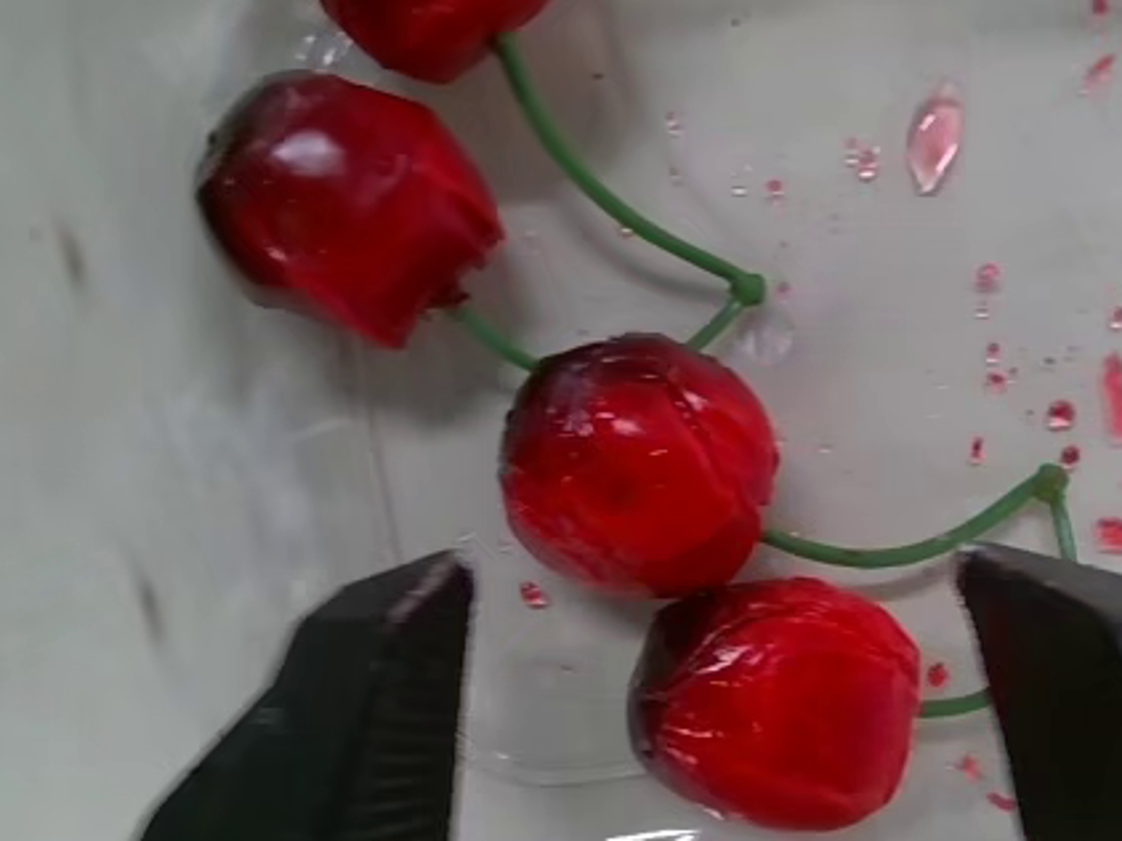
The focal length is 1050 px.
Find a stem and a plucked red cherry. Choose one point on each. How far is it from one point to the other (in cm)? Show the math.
Stem: pixel (485, 334), depth ≈ 12.9 cm
Plucked red cherry: pixel (639, 453), depth ≈ 11.0 cm
Offset across the image ≈ 2.4 cm
Depth offset = 12.9 - 11.0 = 1.9 cm
Distance = sqrt(offset across the image^2 + depth offset^2) = sqrt(2.4^2 + 1.9^2) = 3.1 cm
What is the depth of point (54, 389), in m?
0.139
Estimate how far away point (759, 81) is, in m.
0.129
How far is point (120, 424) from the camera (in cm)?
13.9
